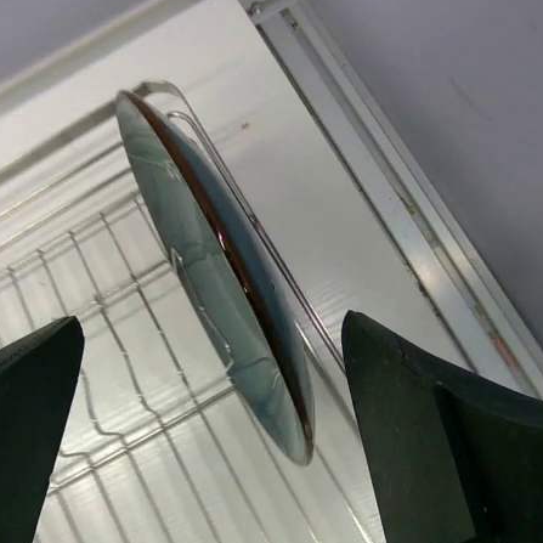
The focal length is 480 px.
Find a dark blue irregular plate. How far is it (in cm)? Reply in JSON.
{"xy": [205, 232], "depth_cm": 17.2}
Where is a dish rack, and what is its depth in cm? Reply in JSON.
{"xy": [168, 465], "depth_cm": 36.0}
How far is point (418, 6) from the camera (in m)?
0.29
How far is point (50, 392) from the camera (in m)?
0.12
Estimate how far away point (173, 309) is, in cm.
38.4
